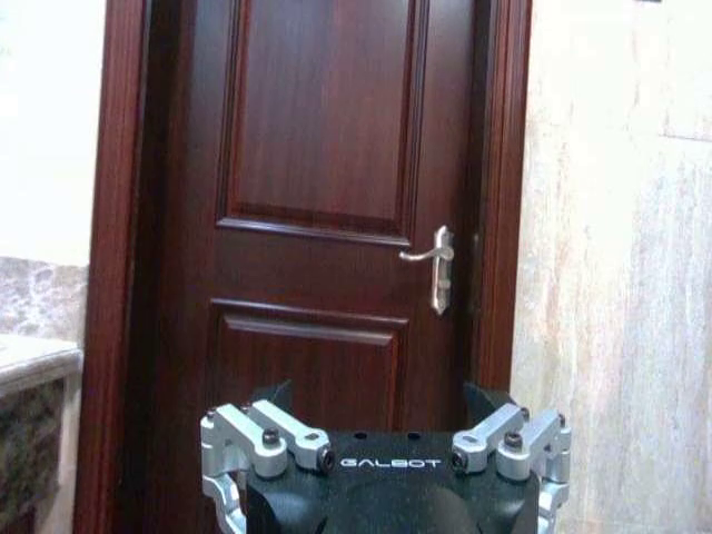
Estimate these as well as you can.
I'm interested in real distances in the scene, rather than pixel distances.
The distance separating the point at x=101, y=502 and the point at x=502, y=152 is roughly 0.90 m.
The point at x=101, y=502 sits 0.66 m from the camera.
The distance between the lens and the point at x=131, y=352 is 0.69 m.
